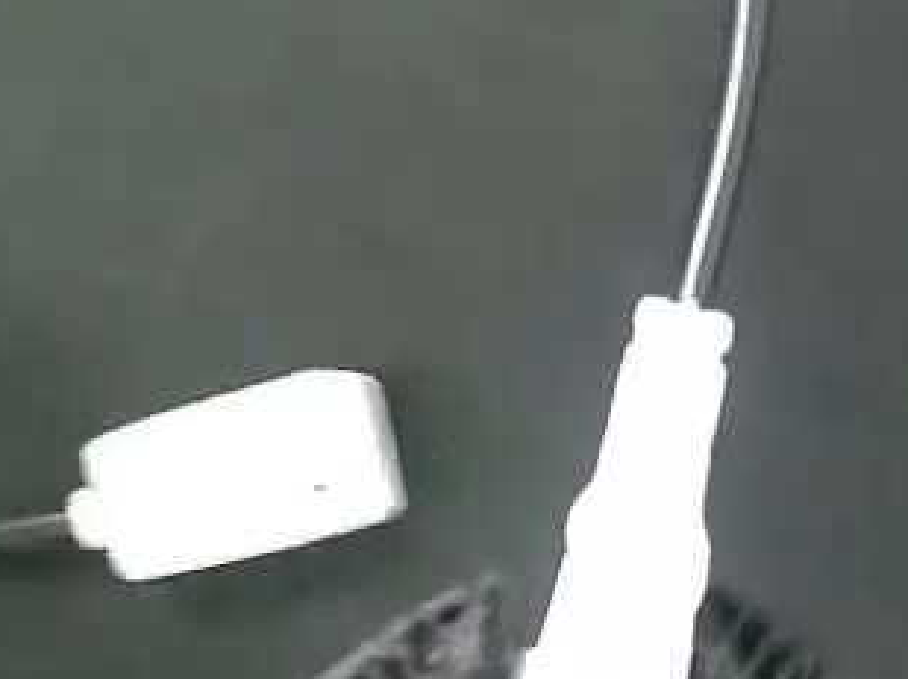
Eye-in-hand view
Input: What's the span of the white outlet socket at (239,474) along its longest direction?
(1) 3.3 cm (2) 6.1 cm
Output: 2
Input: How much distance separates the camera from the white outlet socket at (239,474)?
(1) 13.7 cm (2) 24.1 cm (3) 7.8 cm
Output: 2
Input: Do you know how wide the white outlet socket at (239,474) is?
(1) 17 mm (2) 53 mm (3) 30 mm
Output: 3
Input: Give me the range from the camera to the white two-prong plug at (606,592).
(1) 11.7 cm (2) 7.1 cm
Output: 1
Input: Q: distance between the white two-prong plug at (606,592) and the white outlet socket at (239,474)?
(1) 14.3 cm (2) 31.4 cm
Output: 1
